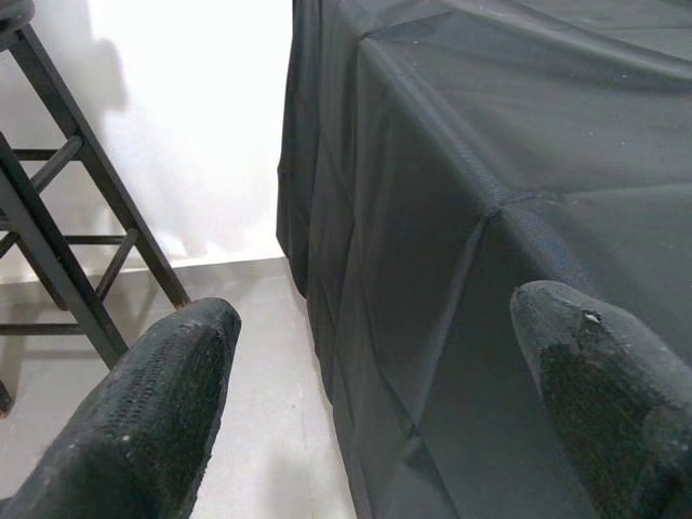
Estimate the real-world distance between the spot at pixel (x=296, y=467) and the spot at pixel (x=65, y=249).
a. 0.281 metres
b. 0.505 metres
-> b.
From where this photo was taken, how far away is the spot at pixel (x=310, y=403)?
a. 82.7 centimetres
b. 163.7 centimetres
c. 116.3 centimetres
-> a.
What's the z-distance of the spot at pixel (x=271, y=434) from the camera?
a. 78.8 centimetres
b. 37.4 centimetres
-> a.
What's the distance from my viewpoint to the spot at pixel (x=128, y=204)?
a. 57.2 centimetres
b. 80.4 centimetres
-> b.
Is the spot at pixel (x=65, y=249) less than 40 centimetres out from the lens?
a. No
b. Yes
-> a.
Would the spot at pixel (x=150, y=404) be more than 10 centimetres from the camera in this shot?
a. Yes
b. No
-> b.
